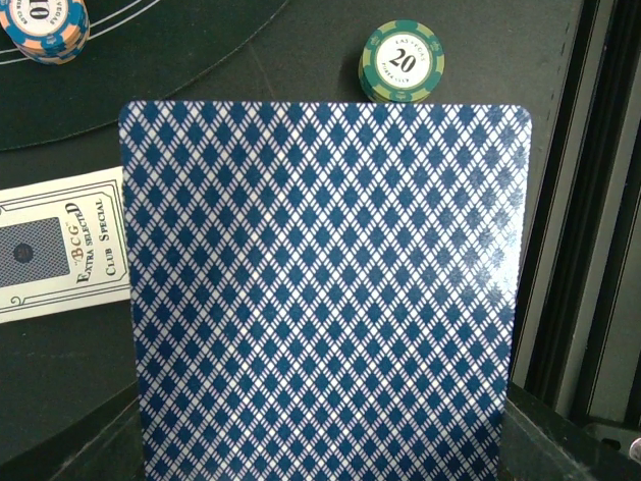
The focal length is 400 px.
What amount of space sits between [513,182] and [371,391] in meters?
0.04

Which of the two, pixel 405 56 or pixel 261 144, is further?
pixel 405 56

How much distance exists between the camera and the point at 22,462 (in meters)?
0.05

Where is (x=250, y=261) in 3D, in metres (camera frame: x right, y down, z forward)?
(-0.011, 0.003, 0.063)

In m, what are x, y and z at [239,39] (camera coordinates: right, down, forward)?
(-0.043, -0.106, 0.211)

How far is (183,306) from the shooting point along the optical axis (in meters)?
0.06

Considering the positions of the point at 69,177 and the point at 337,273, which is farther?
the point at 69,177

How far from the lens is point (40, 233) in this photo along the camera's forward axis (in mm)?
194

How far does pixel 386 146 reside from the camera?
0.06m

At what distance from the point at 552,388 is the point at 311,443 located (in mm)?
206

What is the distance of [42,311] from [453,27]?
0.26m

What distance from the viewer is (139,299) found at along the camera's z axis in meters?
0.06

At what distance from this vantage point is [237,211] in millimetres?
62

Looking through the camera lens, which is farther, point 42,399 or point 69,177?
point 42,399

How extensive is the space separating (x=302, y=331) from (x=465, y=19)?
0.707 ft

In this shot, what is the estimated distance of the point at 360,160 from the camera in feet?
0.20

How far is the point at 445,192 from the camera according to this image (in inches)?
2.45

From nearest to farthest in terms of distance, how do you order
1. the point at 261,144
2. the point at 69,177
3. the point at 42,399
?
the point at 261,144 → the point at 69,177 → the point at 42,399

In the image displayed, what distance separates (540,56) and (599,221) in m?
0.10

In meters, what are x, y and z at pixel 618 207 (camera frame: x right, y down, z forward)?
(0.162, -0.018, 0.217)

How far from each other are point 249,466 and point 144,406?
21 mm

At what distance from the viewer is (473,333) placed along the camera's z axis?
0.216 ft

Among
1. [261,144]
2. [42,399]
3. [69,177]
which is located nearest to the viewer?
[261,144]
